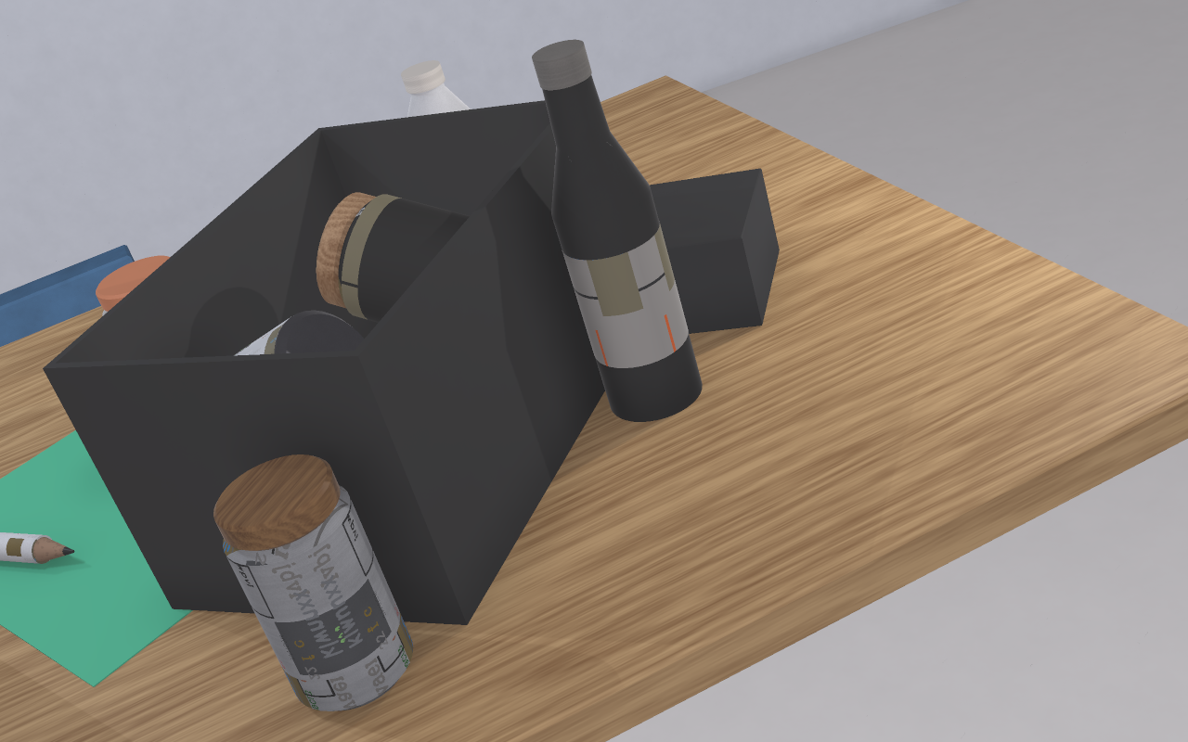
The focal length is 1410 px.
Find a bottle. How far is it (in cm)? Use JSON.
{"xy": [614, 249], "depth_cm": 81.1}
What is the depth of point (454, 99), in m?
1.044
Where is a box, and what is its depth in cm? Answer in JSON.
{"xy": [719, 248], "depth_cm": 90.8}
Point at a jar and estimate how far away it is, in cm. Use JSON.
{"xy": [314, 582], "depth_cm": 67.0}
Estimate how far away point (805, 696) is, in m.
1.791
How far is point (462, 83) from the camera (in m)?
3.556
